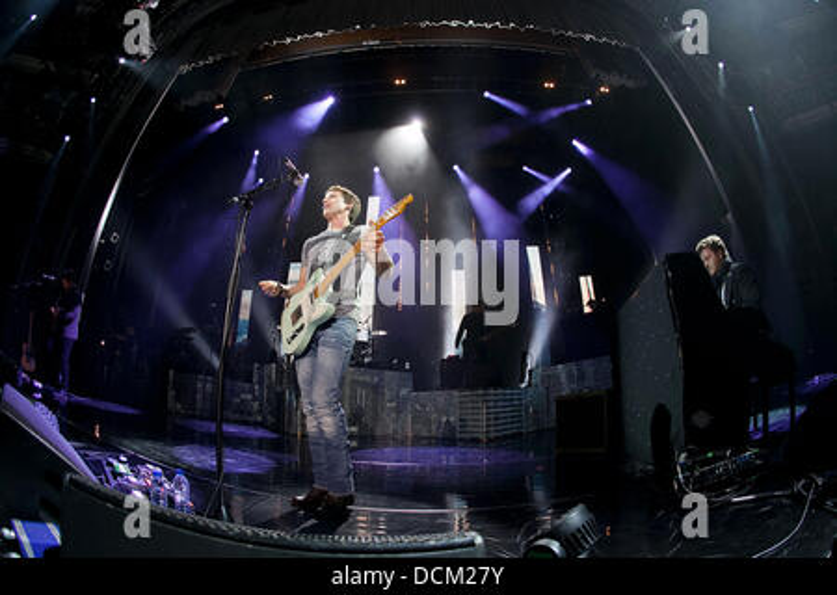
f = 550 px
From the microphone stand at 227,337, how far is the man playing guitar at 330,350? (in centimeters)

It comes to 51 centimetres.

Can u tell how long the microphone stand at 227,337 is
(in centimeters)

168 centimetres.

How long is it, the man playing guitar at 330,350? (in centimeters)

Probably 164 centimetres.

